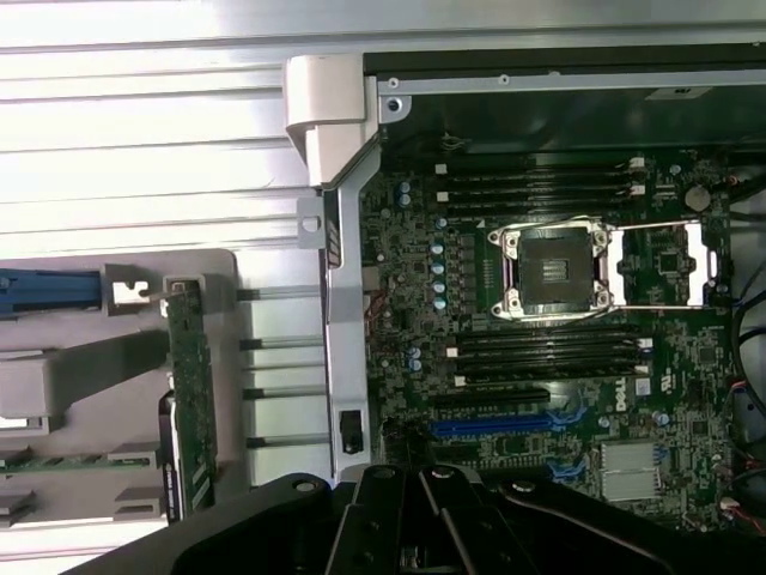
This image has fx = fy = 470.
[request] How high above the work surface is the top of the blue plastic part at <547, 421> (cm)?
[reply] 2.7 centimetres
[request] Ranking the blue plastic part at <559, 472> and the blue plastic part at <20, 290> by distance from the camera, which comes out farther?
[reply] the blue plastic part at <559, 472>
